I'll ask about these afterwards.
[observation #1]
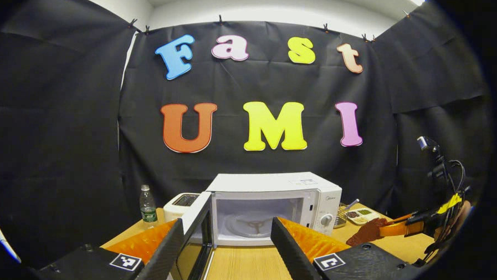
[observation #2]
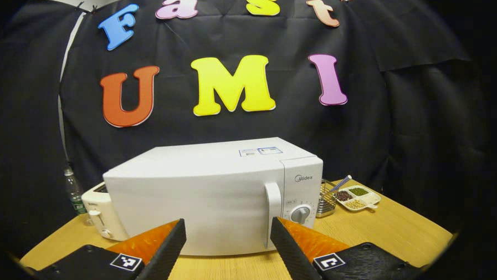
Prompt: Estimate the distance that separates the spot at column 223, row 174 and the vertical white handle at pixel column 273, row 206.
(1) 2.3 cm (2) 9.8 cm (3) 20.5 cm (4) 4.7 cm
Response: (2)

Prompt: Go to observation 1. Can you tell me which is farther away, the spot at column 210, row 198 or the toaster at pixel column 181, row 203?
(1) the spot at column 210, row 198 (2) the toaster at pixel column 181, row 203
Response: (2)

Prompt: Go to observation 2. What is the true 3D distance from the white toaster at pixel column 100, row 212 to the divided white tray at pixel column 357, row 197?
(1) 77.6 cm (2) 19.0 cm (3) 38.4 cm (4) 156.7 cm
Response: (1)

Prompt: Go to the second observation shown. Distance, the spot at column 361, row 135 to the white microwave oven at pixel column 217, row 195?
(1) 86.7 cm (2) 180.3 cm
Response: (1)

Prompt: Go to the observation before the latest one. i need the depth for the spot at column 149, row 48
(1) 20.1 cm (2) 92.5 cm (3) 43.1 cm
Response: (2)

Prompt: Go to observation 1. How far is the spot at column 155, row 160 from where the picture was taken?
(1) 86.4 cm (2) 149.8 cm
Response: (1)

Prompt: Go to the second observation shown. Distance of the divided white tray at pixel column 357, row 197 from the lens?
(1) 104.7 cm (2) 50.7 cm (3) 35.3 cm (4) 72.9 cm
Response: (2)

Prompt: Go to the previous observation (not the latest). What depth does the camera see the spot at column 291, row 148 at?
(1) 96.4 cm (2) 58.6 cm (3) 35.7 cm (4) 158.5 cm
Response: (1)

